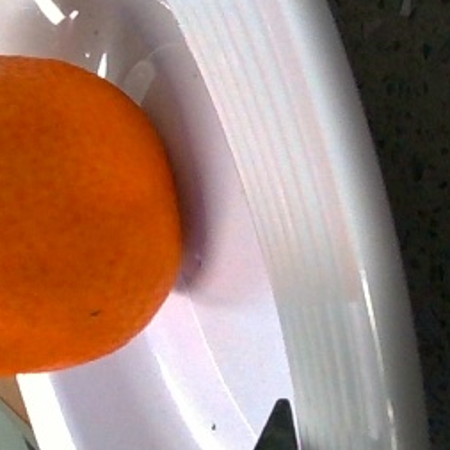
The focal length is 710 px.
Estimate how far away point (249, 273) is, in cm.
15.0
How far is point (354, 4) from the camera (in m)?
0.109
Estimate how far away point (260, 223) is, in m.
0.076
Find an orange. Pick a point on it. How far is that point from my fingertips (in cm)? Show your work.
Where the fingertips would meet: at (303, 420), depth ≈ 10.0 cm
Orange: at (0, 216), depth ≈ 12.4 cm
Ahead = object depth - fingertip depth = 12.4 - 10.0 = 2.4 cm
Right of the fingertips ≈ -5.1 cm
Down from the fingertips ≈ -3.0 cm
Distance = sqrt(ahead^2 + right^2 + down^2) = sqrt(2.4^2 + (-5.1)^2 + (-3.0)^2) = 6.4 cm
